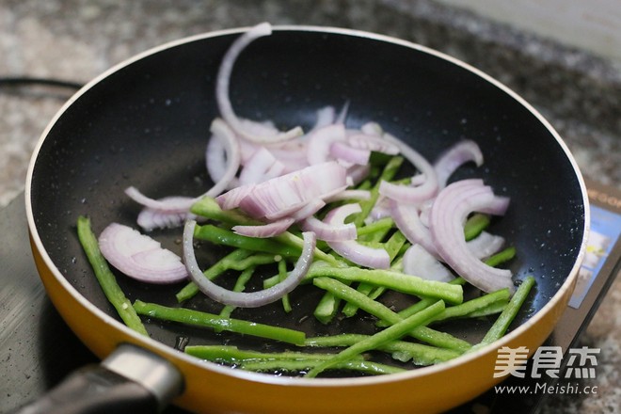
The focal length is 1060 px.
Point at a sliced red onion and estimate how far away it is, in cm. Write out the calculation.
Position in the image: (246, 295)
Opposite edges: (188, 272), (303, 278)
Size in the image = √((303 - 188)² + (278 - 272)²) = 115 px
Actual size ≈ 6.1 cm
Distance from the camera = focal length × actual size / size in the image = 1060 × 6.1 / 115 = 56.2 cm
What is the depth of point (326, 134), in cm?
66.1
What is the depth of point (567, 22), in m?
0.797
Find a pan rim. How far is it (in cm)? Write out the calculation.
Position in the image: (274, 377)
Opposite edges: (29, 203), (584, 231)
Size in the image = √((584 - 29)² + (231 - 203)²) = 556 px
Actual size ≈ 24.6 cm
Distance from the camera = focal length × actual size / size in the image = 1060 × 24.6 / 556 = 46.9 cm
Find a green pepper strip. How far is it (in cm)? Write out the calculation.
Position in the image: (218, 323)
Opposite edges: (134, 306), (305, 338)
Size in the image = √((305 - 134)² + (338 - 306)²) = 174 px
Actual size ≈ 9.0 cm
Distance from the camera = focal length × actual size / size in the image = 1060 × 9.0 / 174 = 54.8 cm
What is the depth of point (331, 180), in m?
0.608
